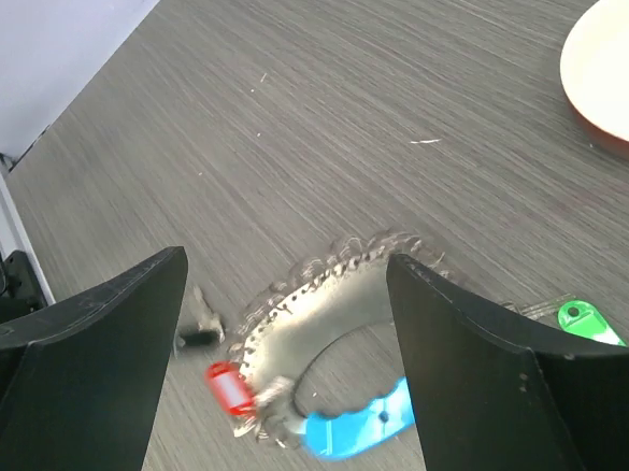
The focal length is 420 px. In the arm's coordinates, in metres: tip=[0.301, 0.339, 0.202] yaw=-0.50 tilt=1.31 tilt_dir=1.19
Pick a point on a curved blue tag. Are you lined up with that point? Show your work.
Curved blue tag: pixel (339, 438)
Going straight down, the gripper lands at: (392, 329)
Error right in the image: about -0.043 m
Error up in the image: about -0.071 m
Image right, in the arm's axes = (cos(yaw), sin(yaw)) = (cos(-0.50), sin(-0.50)) = (0.878, -0.479)
Image up, in the arm's axes = (-sin(yaw), cos(yaw)) = (0.479, 0.878)
Move = error right * image right + error up * image up = -0.043 * (0.878, -0.479) + (-0.071) * (0.479, 0.878) = (-0.072, -0.042) m
New position = tip + move = (0.301, 0.339) + (-0.072, -0.042) = (0.229, 0.297) m
Length of the move = sqrt((-0.072)^2 + (-0.042)^2) = 0.083 m
Lined up (within 0.02 m)? 0.083 >= 0.02, so no
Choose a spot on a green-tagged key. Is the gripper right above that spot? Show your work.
Green-tagged key: pixel (581, 319)
Going straight down, the gripper lands at: (392, 329)
Error right in the image: about 0.116 m
Error up in the image: about -0.002 m
Image right, in the arm's axes = (cos(yaw), sin(yaw)) = (cos(-0.50), sin(-0.50)) = (0.878, -0.479)
Image up, in the arm's axes = (-sin(yaw), cos(yaw)) = (0.479, 0.878)
Move = error right * image right + error up * image up = 0.116 * (0.878, -0.479) + (-0.002) * (0.479, 0.878) = (0.101, -0.057) m
New position = tip + move = (0.301, 0.339) + (0.101, -0.057) = (0.402, 0.282) m
Length of the move = sqrt(0.101^2 + (-0.057)^2) = 0.116 m
Lined up (within 0.02 m)? 0.116 >= 0.02, so no
